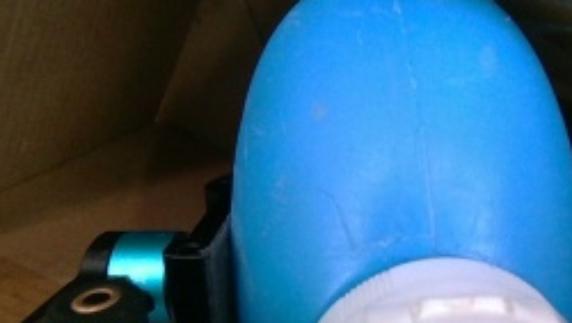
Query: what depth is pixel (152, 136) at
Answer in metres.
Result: Approx. 0.218 m.
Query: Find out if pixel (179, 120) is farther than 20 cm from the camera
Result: Yes.
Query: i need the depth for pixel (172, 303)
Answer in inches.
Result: Approx. 3.2 in.
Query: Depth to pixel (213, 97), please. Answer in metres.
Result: Approx. 0.234 m.
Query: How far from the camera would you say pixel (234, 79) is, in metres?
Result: Approx. 0.232 m.
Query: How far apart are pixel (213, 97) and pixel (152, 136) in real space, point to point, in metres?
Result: Approx. 0.034 m.
